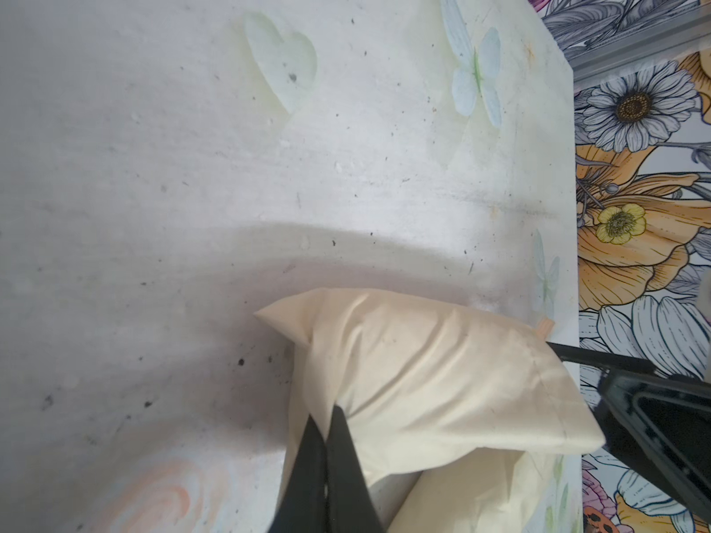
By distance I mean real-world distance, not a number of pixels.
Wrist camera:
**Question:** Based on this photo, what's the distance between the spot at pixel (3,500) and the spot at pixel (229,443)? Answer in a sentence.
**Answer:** From the spot at pixel (3,500) to the spot at pixel (229,443) it is 2.1 inches.

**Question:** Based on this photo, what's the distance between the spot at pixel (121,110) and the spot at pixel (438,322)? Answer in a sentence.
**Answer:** From the spot at pixel (121,110) to the spot at pixel (438,322) it is 5.2 inches.

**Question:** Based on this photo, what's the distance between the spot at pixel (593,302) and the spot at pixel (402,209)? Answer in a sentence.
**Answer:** From the spot at pixel (593,302) to the spot at pixel (402,209) it is 21.1 inches.

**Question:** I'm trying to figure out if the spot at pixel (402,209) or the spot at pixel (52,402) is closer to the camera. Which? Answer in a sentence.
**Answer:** Between the spot at pixel (402,209) and the spot at pixel (52,402), the one closer to the camera is the spot at pixel (52,402).

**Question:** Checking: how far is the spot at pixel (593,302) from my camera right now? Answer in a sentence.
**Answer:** In this image, the depth of the spot at pixel (593,302) is roughly 21.6 inches.

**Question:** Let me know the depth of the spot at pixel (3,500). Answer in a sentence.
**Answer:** Relative to the camera, the spot at pixel (3,500) sits at a depth of 2.5 inches.

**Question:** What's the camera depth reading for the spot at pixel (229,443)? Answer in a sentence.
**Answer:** Looking through the camera, the spot at pixel (229,443) is about 4.0 inches away.

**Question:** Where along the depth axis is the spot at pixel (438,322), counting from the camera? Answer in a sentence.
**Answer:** From the viewpoint of this photo, the spot at pixel (438,322) is 5.2 inches away.

